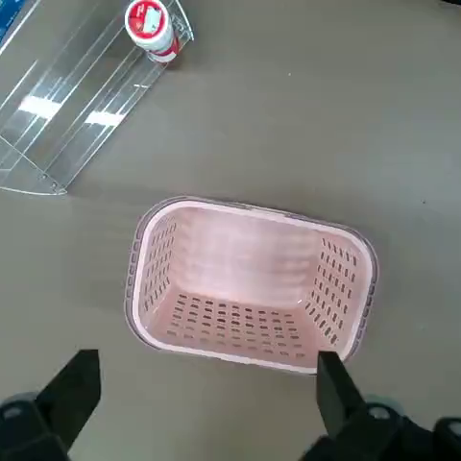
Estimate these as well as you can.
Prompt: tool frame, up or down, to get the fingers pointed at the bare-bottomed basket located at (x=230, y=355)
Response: Down.

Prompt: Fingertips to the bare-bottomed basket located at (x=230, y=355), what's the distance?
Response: ~33.8 cm.

